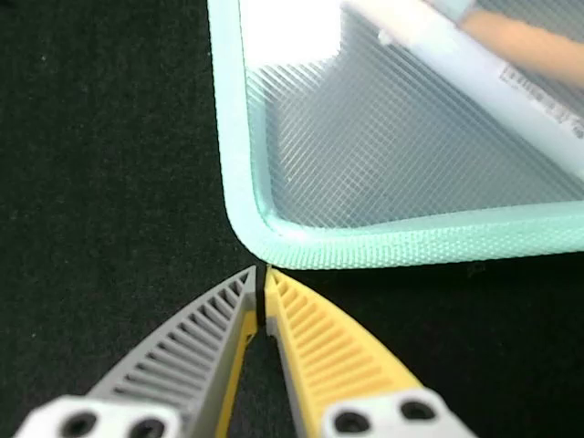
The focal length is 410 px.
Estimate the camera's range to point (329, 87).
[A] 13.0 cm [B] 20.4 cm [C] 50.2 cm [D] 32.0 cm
A
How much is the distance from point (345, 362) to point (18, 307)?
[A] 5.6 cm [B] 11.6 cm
B
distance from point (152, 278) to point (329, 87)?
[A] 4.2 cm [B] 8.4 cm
B
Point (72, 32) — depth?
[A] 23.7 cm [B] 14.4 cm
B
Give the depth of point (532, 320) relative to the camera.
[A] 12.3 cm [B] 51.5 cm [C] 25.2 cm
A
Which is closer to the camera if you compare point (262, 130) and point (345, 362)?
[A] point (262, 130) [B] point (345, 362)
B
